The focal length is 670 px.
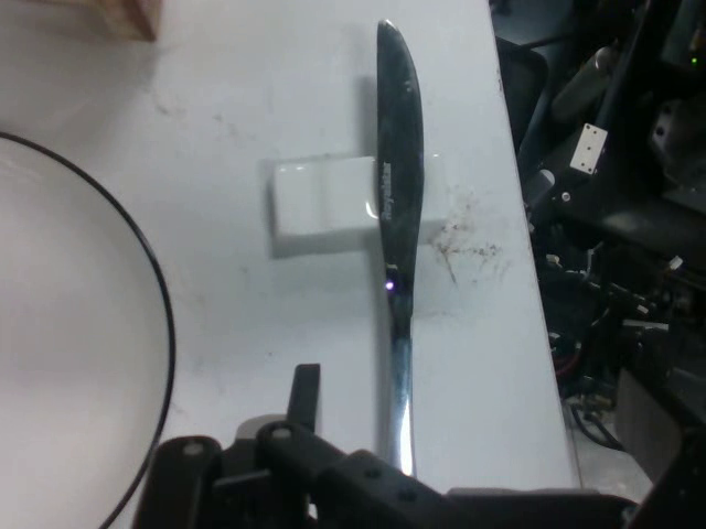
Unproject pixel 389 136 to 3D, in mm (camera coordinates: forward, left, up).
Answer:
(271, -15, 52)

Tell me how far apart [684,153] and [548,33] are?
0.769 feet

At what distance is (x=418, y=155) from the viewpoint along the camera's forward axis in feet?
0.884

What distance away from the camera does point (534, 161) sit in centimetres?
70.2

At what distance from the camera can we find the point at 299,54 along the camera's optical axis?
29.5 cm

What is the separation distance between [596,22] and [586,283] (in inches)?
10.31

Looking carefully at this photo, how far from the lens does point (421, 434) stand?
0.278m

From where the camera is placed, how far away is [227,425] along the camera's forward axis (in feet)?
0.897

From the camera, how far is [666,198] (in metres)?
0.619

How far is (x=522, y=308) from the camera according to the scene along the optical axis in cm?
28.7

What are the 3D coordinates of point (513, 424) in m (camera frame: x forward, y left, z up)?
(0.281, -0.067, -0.068)

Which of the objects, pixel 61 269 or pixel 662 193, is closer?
pixel 61 269

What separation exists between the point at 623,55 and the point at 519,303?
0.385m

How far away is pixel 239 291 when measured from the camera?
0.280 m

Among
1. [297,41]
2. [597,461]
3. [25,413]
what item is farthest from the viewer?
[597,461]

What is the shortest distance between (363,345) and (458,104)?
4.53 inches

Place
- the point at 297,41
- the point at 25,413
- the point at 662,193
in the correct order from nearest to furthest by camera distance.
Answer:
the point at 25,413 < the point at 297,41 < the point at 662,193

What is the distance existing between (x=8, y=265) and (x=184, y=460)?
0.194m

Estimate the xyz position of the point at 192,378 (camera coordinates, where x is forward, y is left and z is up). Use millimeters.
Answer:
(275, 66, -47)

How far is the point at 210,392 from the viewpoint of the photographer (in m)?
0.274

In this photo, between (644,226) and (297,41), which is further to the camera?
(644,226)

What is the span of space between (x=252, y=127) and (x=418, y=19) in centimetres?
9.0
